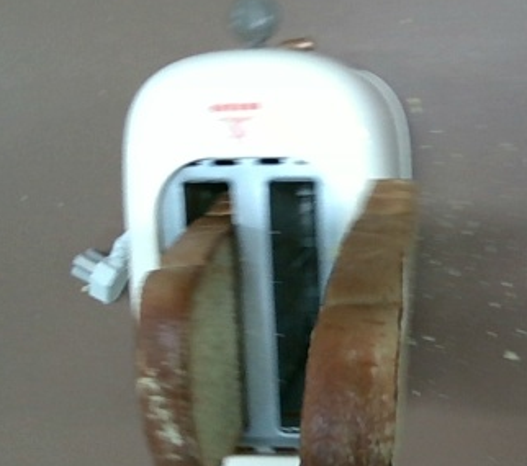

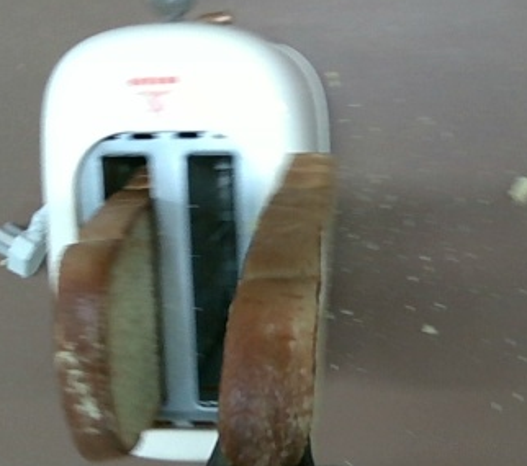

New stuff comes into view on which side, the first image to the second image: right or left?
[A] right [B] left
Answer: [A]
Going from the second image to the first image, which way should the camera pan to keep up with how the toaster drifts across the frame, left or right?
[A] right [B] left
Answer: [A]
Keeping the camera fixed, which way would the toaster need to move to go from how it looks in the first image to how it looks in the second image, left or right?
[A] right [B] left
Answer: [B]
